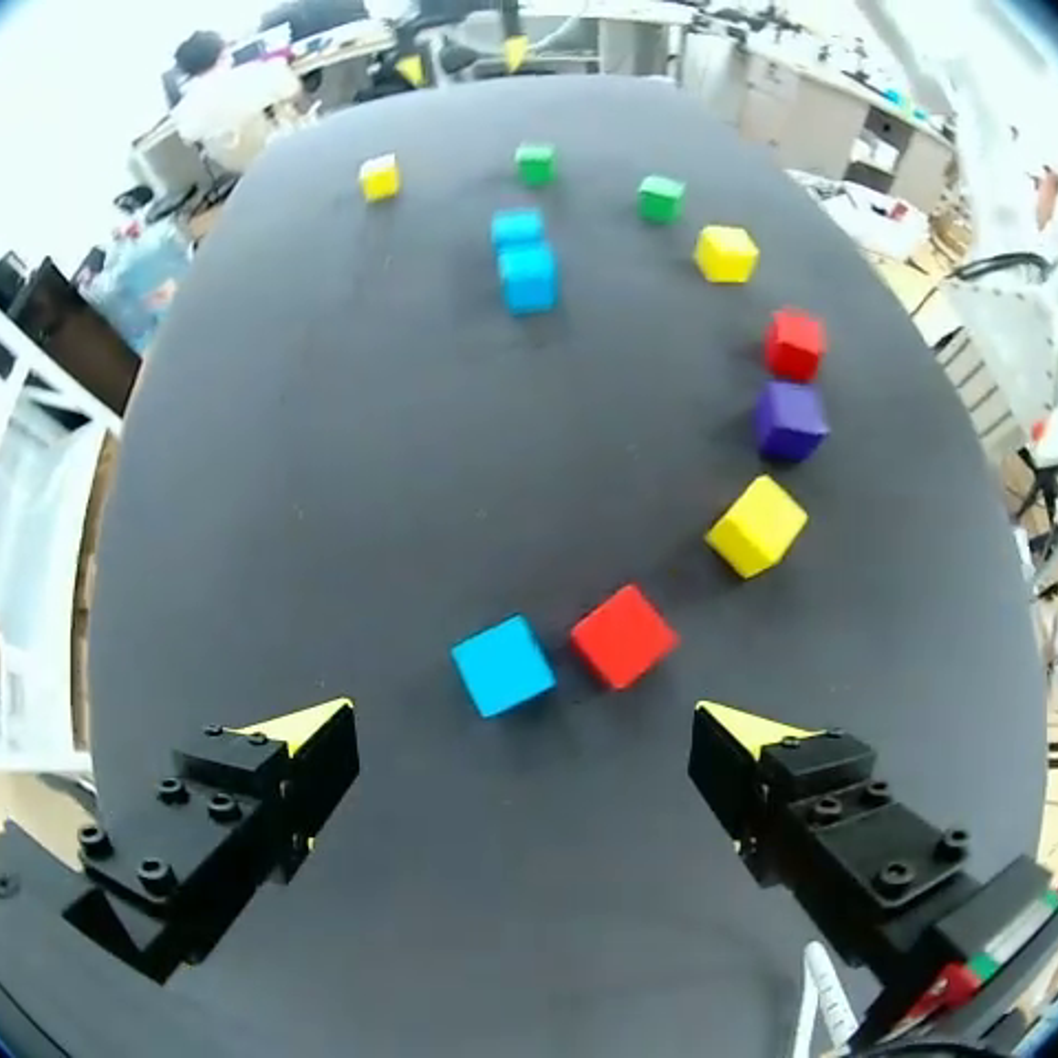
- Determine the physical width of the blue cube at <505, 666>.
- approximately 33 mm
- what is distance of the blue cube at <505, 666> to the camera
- approximately 172 mm
